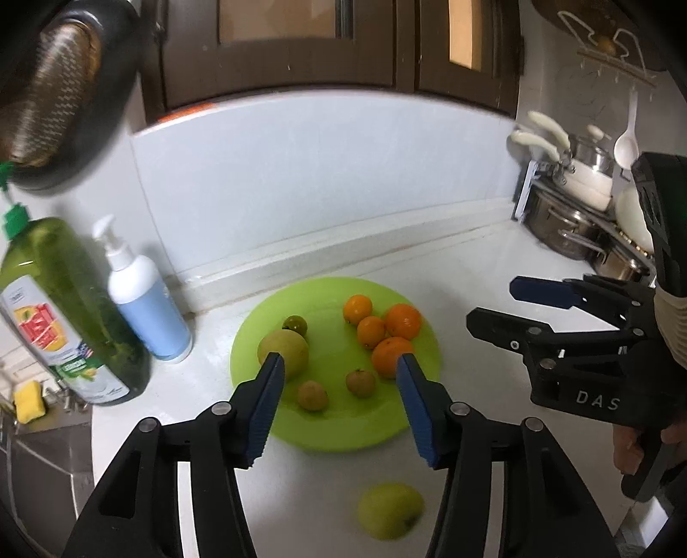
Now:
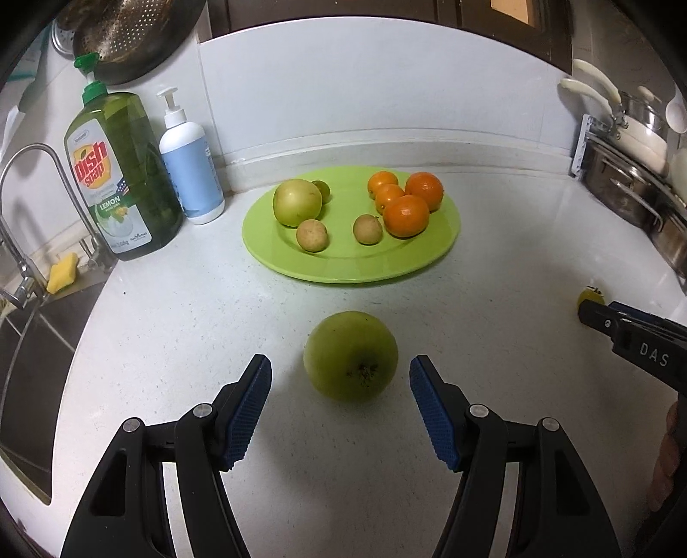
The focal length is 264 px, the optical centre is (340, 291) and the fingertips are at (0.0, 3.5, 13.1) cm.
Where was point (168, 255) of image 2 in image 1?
[154, 406]
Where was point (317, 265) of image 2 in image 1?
[324, 429]
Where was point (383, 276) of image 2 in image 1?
[387, 434]
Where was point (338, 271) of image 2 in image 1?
[345, 433]
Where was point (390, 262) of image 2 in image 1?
[390, 415]
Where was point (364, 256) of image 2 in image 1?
[364, 410]
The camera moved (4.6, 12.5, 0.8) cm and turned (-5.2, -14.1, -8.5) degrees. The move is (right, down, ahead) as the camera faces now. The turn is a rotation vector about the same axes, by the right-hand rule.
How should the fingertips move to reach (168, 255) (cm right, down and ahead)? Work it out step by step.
In image 1: (154, 406)
Lens distortion: too large to triangulate
Estimated depth ≈ 27.1 cm
Right of the camera ≈ -20.8 cm
Down from the camera ≈ -4.4 cm
From the fingertips = (right, down, depth) - fingertips = (-20.8, -4.4, 27.1) - (0.0, 3.5, 13.1) = (-20.8, -7.9, 14.0) cm
Is that point where the fingertips would close? no
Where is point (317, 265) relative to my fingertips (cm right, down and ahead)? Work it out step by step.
In image 1: (324, 429)
Lens distortion: too large to triangulate
Estimated depth ≈ 20.6 cm
Right of the camera = (x - centre x) · depth / focal length = (317 - 340) · 20.6 / 264 = -1.8 cm
Down from the camera = (y - centre y) · depth / focal length = (265 - 291) · 20.6 / 264 = -2.0 cm
From the fingertips = (right, down, depth) - fingertips = (-1.8, -2.0, 20.6) - (0.0, 3.5, 13.1) = (-1.8, -5.5, 7.5) cm
Is that point where the fingertips would close? no
